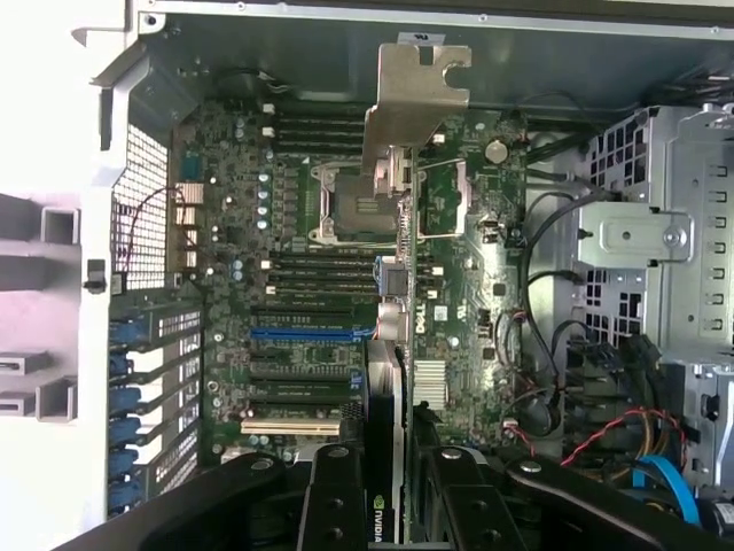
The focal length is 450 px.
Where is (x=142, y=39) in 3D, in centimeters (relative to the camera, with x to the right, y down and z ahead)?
(-12.8, -13.8, 25.6)

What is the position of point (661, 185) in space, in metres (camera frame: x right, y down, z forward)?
(0.219, -0.071, 0.331)

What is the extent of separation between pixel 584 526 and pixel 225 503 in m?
0.069

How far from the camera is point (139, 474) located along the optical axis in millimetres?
292

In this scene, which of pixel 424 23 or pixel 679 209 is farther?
pixel 679 209

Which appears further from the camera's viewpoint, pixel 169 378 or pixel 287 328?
pixel 287 328

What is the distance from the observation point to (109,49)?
25.2 centimetres

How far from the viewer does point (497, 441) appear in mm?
409

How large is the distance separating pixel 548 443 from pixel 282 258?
0.288 meters

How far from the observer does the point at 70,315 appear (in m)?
0.412

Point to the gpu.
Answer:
(413, 106)

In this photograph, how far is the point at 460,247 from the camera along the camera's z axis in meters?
0.405

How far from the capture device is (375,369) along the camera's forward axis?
0.461ft

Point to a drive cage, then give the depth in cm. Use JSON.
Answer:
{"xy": [648, 230], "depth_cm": 32.8}

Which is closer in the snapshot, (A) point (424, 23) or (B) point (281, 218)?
(A) point (424, 23)

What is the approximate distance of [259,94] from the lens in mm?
389

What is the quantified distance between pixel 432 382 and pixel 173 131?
306mm

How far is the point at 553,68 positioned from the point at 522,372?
0.827 feet

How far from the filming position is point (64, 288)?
1.351 feet
